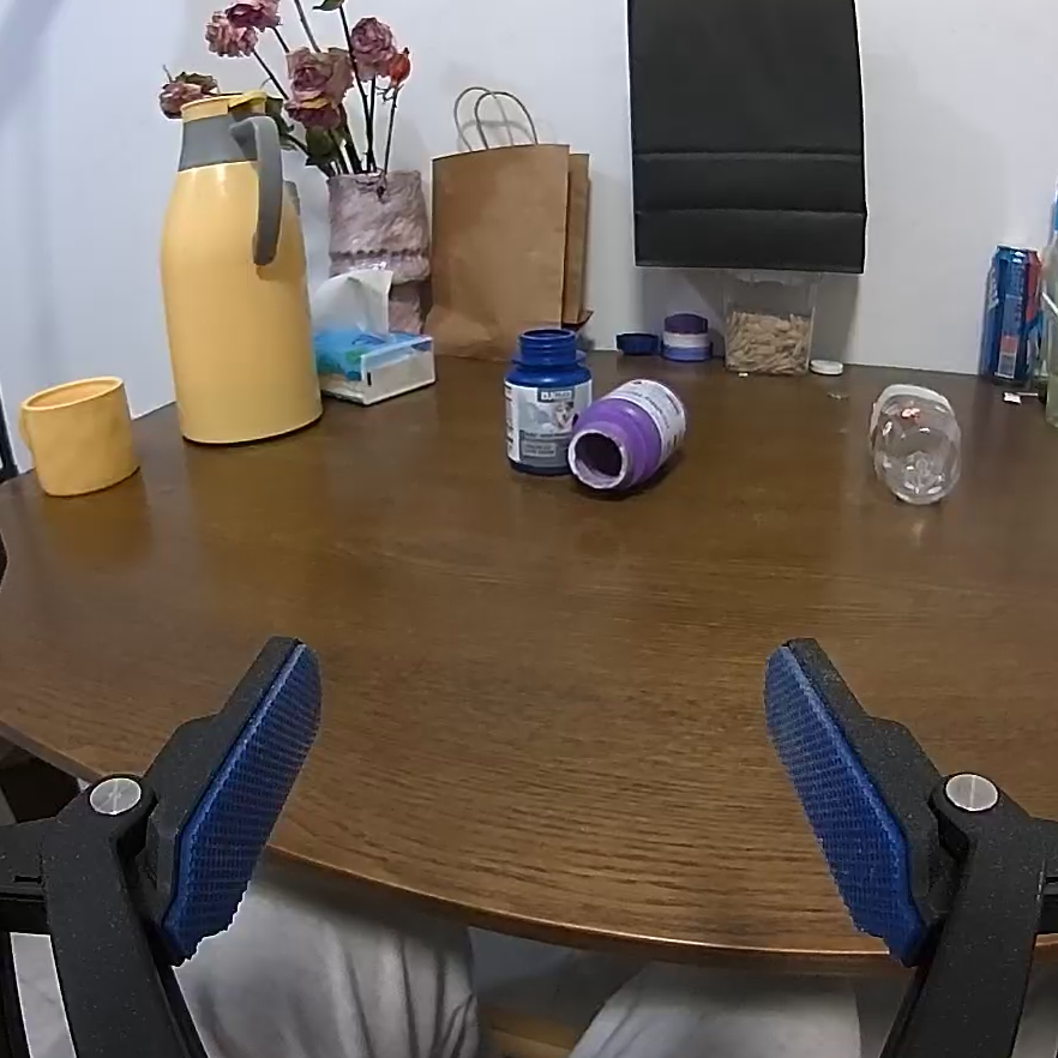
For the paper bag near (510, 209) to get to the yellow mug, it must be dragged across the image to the left.
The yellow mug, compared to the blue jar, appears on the left side in the image.
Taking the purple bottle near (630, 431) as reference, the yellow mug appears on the left side in the photo.
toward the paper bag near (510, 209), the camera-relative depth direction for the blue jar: farther
